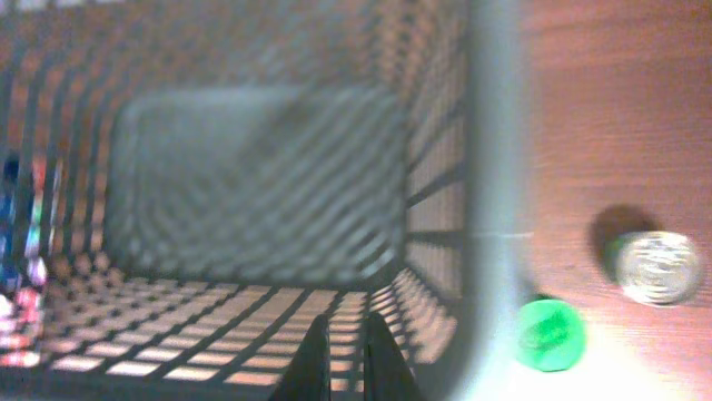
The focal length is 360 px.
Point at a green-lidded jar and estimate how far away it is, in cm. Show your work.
Pixel: (552, 328)
Endpoints: (551, 299), (551, 371)
Size in pixels = 371 - 299 = 72 px
Actual size ~ 6.4 cm
Depth = focal length * actual size / size in pixels = 360 * 6.4 / 72 = 32.0 cm
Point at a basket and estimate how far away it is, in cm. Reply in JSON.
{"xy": [273, 139], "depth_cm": 43.0}
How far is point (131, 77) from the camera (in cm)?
40.7
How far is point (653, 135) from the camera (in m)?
0.40
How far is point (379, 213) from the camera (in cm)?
40.8
